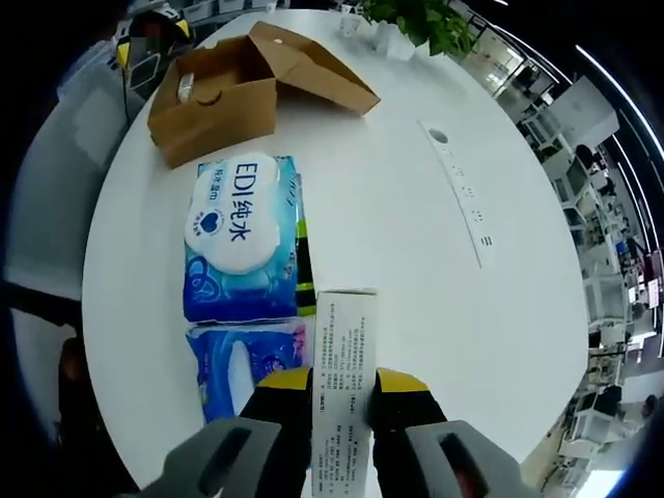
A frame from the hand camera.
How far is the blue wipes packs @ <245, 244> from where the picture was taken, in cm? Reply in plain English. 13.5 cm.
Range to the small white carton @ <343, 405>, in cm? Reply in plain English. The depth is 8.0 cm.
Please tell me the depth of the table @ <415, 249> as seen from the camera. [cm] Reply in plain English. Depth: 24.5 cm.
